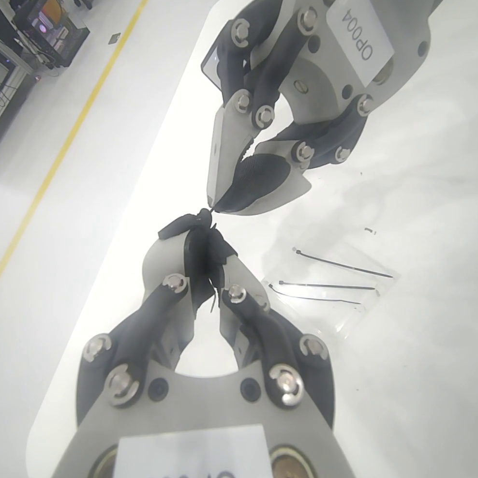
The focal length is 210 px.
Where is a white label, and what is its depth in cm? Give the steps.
Position in the image: (356, 27)
Edges: (339, 43), (380, 23)
Size in the image = sqrt((380 - 339)**2 + (43 - 23)**2) = 46 px
Real size ~ 1.8 cm
Depth = focal length * real size / size in the image = 210 * 1.8 / 46 = 8.2 cm
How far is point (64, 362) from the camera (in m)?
0.376
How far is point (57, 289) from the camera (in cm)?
139.8
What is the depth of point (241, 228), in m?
0.320
